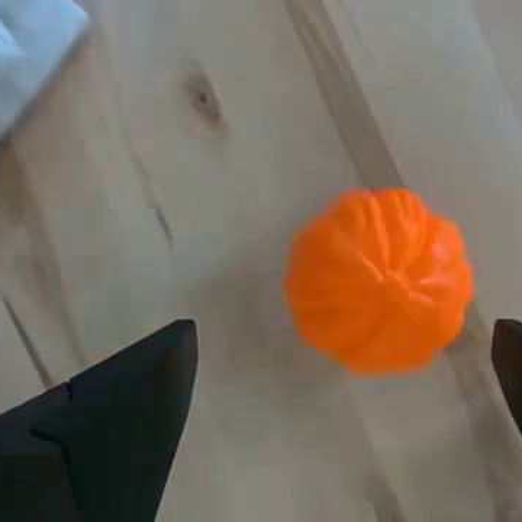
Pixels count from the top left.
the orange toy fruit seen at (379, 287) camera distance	12 centimeters.
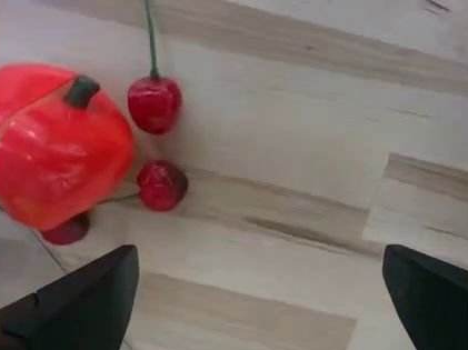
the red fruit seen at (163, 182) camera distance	15 centimeters.
